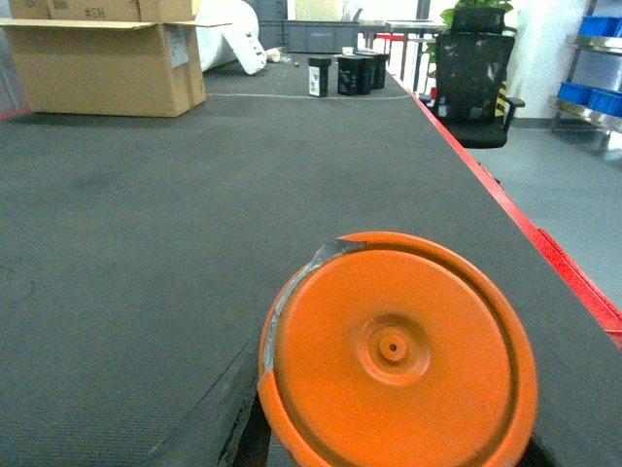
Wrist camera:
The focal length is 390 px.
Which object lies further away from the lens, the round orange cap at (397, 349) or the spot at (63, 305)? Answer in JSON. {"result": "spot at (63, 305)"}
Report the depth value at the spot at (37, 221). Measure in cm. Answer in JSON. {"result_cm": 59.8}
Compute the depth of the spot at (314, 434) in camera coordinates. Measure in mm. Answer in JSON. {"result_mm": 63}
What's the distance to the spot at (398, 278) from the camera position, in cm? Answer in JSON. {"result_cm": 6.7}
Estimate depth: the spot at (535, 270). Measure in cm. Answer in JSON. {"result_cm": 50.8}
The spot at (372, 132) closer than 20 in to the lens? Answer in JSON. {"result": false}
